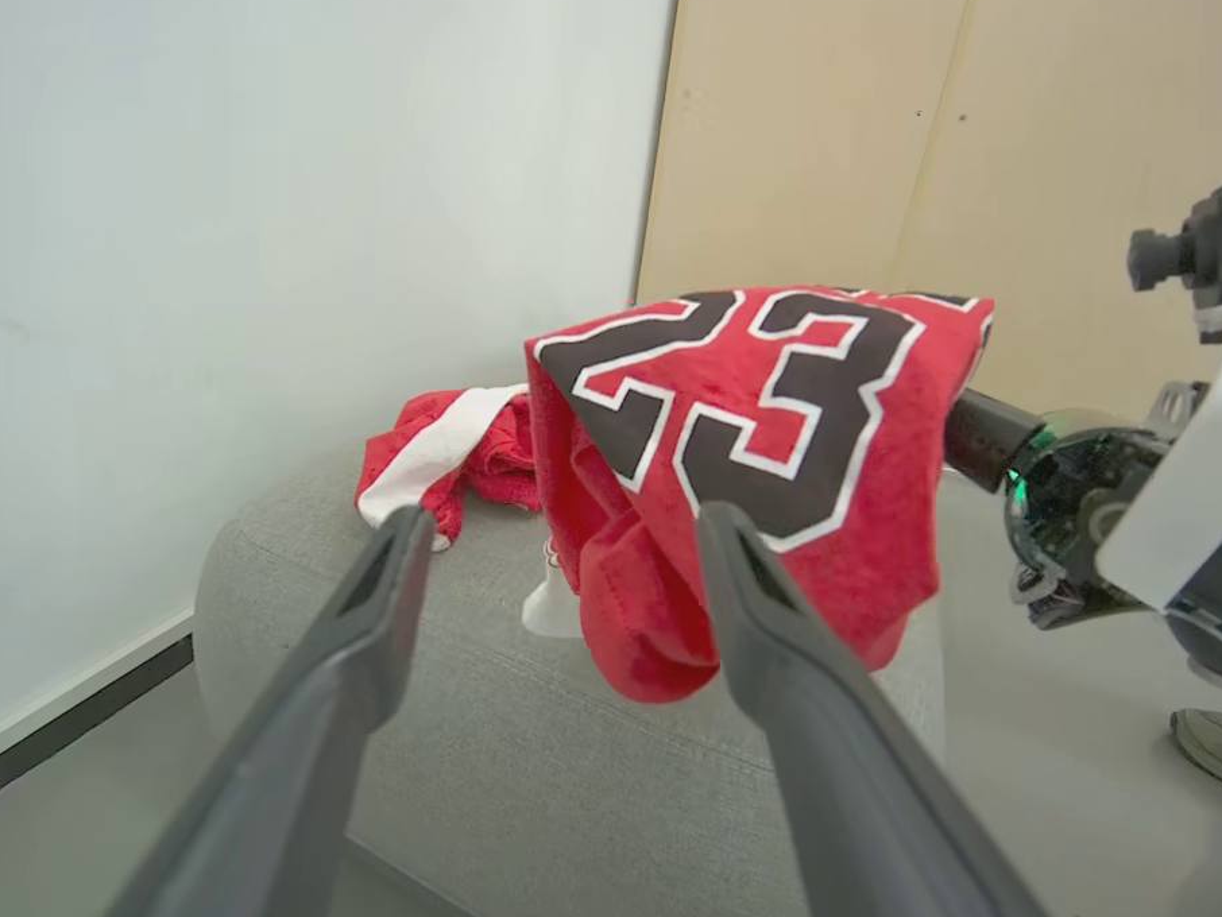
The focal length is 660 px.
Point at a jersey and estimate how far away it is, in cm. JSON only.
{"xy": [762, 416], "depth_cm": 17.0}
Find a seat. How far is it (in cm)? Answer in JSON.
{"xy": [494, 714], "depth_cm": 41.0}
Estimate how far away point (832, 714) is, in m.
0.070
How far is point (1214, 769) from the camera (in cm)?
73.3
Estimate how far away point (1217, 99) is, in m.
1.044
